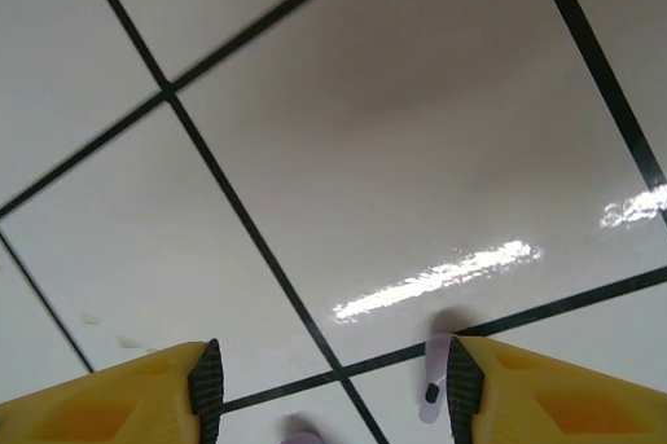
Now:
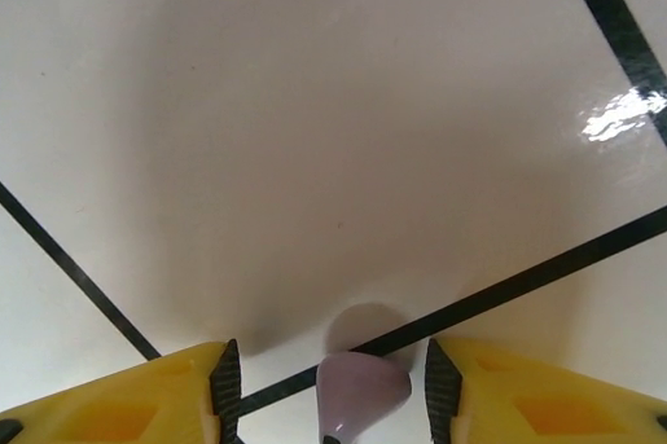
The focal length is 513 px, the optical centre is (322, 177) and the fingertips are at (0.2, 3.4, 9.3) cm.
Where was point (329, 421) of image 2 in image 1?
[433, 374]
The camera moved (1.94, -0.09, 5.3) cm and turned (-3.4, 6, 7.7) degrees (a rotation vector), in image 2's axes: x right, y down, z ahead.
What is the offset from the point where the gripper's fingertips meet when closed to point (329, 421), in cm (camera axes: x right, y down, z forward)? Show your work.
In image 1: (433, 374)
Lens distortion: small
With the camera's turn undone = (433, 374) rotated by (3.4, -6, -7.7) degrees = (399, 324)
Shift in y = 324 − 421 = -97 px
Pixels from centre = 324 − 177 = 147 px
Depth = (focal length × move down − pixels from centre × move ahead) ÷ shift = (513 × (-0.09) − 147 × 5.3) ÷ (-97) = (-46.17 − 779.1) ÷ (-97) = -825.27 ÷ (-97) = 8.5 cm
Right of the camera = (x − centre x) × depth ÷ focal length = (329 − 322) × 8.5 ÷ 513 = 0.1 cm
Down from the camera = (y − centre y) × depth ÷ focal length = (421 − 177) × 8.5 ÷ 513 = 4.0 cm
Offset = (right, down, depth) − fingertips = (0.1, 4.0, 8.5) − (0.2, 3.4, 9.3) = (-0.1, 0.6, -0.8) cm
Between the fingers? yes
